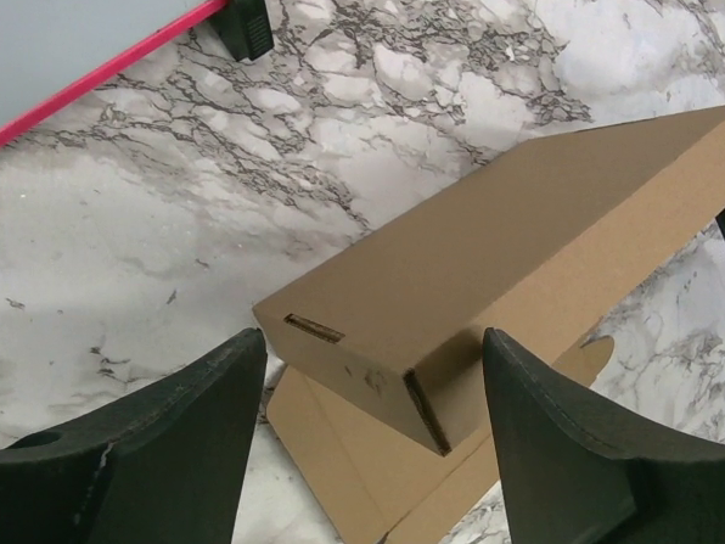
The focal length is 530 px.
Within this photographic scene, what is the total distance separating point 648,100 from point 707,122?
217 millimetres

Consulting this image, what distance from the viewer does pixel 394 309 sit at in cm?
18.5

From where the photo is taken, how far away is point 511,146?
0.328 m

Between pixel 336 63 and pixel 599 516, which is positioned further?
pixel 336 63

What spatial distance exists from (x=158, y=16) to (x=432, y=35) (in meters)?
0.153

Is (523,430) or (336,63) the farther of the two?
(336,63)

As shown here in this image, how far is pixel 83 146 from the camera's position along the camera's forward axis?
21.1 cm

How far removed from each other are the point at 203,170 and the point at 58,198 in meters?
0.056

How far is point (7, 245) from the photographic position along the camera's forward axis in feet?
0.663

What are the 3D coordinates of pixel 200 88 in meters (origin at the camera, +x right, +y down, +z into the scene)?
(-0.069, -0.079, 0.230)

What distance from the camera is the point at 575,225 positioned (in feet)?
0.594

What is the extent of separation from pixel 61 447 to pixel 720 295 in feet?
1.908

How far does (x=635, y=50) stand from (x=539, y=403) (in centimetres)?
39.3

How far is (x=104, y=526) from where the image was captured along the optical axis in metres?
0.068

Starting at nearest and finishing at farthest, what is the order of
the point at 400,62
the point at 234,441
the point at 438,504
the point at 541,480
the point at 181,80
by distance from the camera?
the point at 541,480, the point at 234,441, the point at 181,80, the point at 400,62, the point at 438,504

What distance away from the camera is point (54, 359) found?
0.214 meters

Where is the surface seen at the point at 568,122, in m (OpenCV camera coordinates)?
(0.142, -0.103, 0.354)

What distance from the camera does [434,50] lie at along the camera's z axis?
0.289m

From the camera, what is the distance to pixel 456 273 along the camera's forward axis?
19.0cm

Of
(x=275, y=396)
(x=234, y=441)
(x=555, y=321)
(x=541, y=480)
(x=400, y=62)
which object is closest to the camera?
(x=541, y=480)

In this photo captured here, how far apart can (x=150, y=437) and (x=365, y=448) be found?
8.79 inches

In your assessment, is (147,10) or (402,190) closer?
(147,10)

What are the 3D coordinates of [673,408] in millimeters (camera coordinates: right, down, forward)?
(293, 128, 474)
